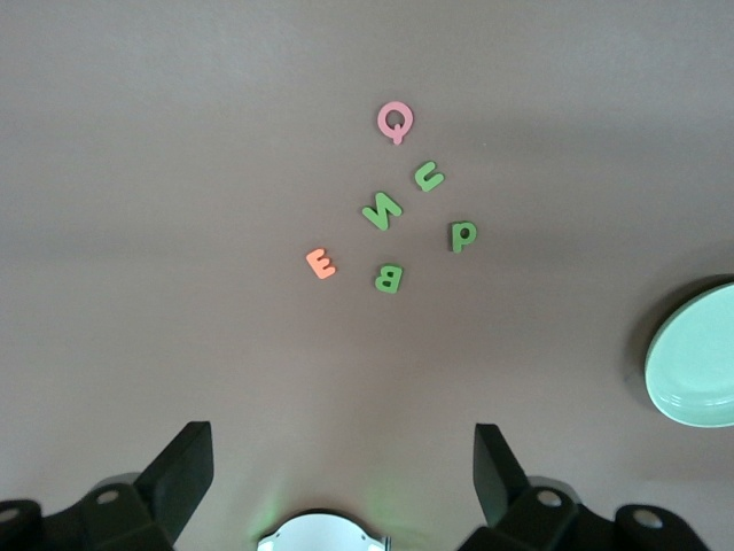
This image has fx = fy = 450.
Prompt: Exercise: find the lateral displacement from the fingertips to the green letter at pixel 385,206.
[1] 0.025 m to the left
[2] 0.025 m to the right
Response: 2

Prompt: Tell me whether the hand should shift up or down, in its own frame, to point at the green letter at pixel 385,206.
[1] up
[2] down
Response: 1

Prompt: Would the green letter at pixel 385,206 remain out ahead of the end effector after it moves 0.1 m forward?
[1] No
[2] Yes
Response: 2

